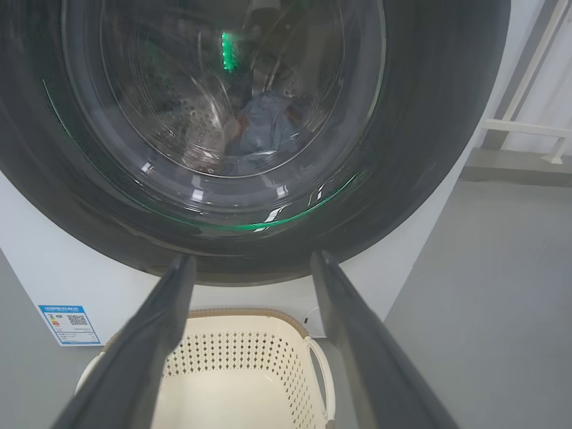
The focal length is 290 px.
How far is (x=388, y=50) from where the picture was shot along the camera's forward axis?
0.26m

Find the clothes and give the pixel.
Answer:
(265, 128)

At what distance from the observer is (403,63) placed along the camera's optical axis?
0.26m

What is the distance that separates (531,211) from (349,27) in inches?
48.91

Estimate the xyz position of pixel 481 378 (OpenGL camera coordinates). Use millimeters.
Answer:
(349, -293, -536)

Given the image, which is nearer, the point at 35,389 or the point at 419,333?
the point at 35,389

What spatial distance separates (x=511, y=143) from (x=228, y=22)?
64.40 inches

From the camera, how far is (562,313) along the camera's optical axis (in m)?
0.69

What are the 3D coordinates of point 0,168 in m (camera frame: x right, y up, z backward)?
(-0.251, 0.041, -0.227)

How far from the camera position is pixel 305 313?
485mm

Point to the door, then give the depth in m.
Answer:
(417, 149), 0.294 m

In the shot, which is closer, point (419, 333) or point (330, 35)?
point (330, 35)

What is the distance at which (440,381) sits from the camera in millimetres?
522

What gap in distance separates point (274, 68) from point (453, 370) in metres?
0.59

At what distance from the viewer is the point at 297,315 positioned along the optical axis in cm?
48.5

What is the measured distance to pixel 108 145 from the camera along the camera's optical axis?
0.29 meters

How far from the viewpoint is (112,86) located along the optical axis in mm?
271

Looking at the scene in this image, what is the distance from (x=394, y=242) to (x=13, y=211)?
47.9 centimetres

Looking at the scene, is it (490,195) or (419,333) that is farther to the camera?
(490,195)
